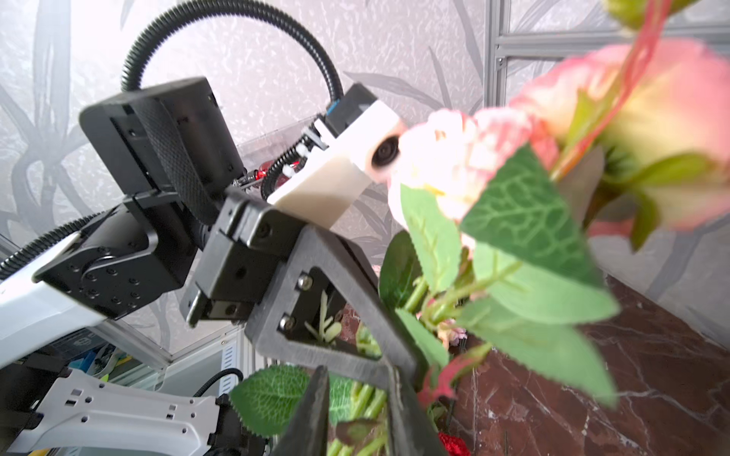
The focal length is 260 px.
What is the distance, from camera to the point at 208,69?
43.8cm

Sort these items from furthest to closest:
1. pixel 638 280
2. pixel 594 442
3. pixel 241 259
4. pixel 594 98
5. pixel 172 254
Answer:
pixel 638 280 → pixel 594 442 → pixel 172 254 → pixel 241 259 → pixel 594 98

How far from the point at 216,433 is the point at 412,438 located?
0.456 m

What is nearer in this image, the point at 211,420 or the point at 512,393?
the point at 211,420

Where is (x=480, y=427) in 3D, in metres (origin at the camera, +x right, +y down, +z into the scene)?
(0.200, 0.298, 0.413)

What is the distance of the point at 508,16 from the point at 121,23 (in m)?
0.682

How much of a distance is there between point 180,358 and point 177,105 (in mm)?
763

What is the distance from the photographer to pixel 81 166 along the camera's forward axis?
1.465ft

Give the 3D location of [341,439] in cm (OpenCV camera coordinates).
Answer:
(-0.6, 8.1, 10.6)

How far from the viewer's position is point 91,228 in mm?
196

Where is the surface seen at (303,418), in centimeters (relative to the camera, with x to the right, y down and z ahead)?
(-1.4, 4.7, 6.8)

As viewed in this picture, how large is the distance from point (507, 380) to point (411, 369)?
464mm

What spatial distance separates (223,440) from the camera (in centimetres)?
38.2

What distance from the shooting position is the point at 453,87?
59.8 cm

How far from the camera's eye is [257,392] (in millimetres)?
128

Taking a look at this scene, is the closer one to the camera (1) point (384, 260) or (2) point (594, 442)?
(1) point (384, 260)

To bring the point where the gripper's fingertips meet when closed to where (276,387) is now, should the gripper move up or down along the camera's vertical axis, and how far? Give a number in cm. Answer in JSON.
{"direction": "down", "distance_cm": 2.5}

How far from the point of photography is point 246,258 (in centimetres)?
12.5

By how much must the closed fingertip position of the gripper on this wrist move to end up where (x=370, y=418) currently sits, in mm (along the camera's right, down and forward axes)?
(5, 24, 13)

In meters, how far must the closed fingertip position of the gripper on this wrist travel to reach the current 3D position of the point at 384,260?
0.049

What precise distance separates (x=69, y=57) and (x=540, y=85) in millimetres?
599

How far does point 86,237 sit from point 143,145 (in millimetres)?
98

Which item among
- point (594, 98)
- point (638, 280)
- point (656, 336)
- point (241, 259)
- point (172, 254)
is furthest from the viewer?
point (638, 280)

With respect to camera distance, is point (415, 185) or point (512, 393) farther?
point (512, 393)

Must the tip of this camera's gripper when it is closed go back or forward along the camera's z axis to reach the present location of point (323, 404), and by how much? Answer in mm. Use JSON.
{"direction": "back", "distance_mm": 20}

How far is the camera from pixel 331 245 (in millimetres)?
128

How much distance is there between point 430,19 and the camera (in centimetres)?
51.0
